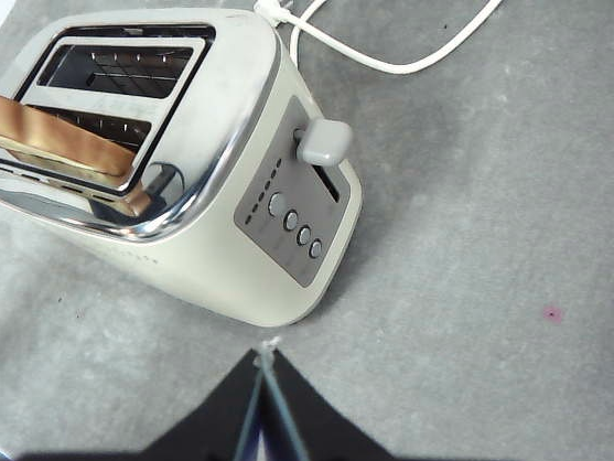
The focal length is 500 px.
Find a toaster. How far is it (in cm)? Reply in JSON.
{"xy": [233, 210], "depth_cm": 26.6}
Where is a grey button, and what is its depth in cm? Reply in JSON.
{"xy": [316, 248], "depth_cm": 34.4}
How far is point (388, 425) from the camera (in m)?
0.337
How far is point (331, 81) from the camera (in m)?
0.485
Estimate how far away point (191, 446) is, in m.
0.081
